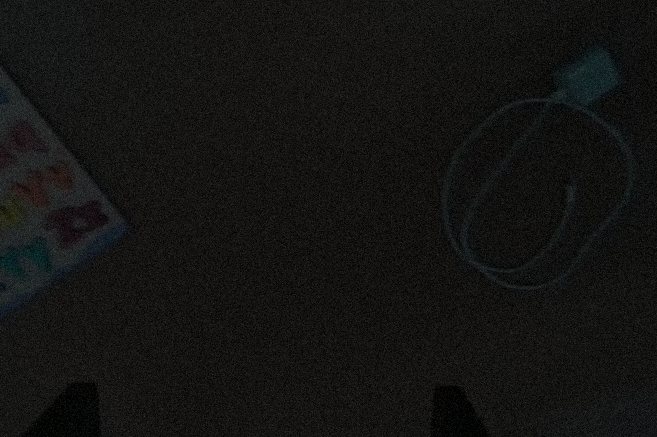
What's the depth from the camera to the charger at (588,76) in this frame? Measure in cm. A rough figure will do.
The picture puts the charger at (588,76) at a depth of 51 cm.

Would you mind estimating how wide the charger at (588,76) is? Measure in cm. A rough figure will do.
For the charger at (588,76), the width is 20 cm.

